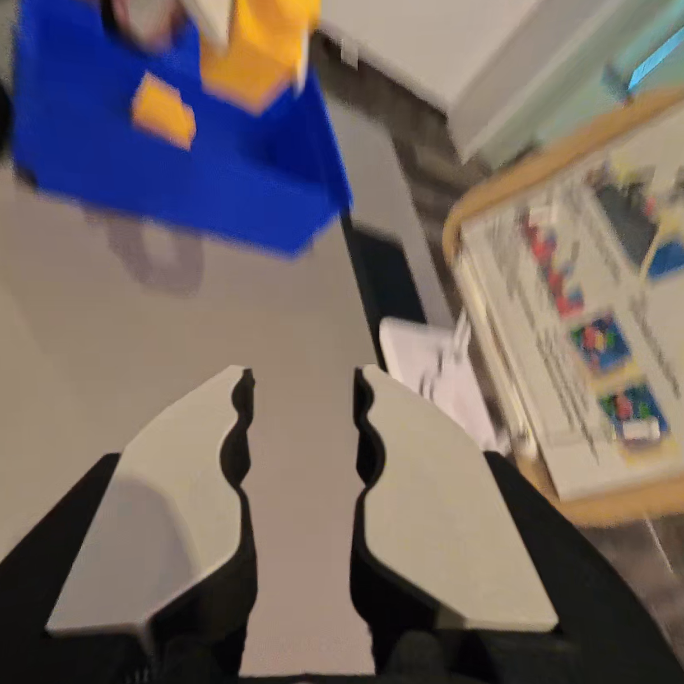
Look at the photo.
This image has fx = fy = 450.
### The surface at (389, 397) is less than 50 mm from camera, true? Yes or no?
No.

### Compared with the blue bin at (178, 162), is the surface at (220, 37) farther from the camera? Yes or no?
No.

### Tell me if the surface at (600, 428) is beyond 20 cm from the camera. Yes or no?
Yes.

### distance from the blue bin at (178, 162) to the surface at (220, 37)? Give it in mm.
214 mm.

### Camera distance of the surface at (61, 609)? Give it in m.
0.057 m.

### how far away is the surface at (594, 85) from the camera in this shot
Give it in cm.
371.9 cm.

